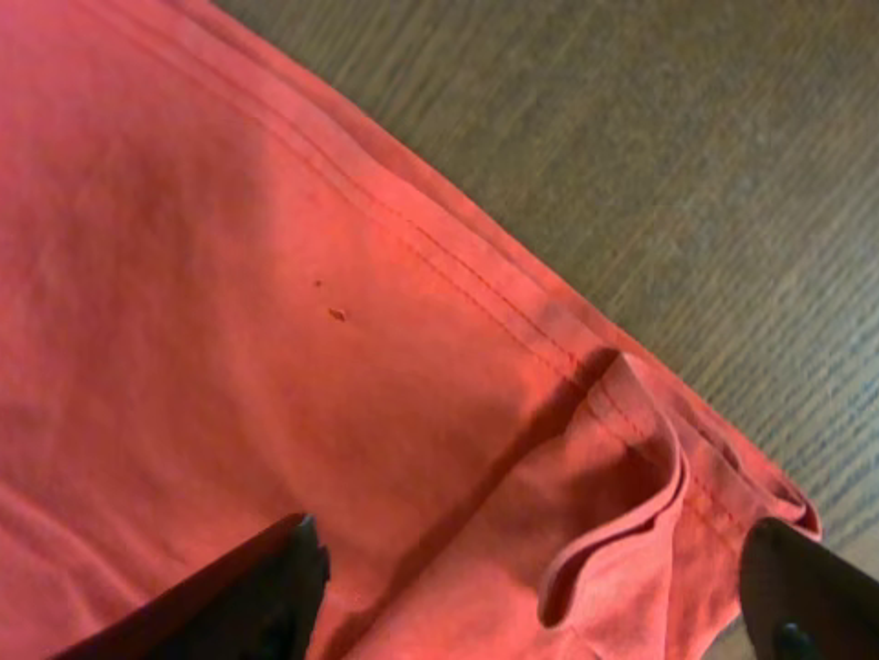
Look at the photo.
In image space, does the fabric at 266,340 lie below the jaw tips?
no
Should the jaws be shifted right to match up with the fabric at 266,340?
no
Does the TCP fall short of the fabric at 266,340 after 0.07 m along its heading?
yes
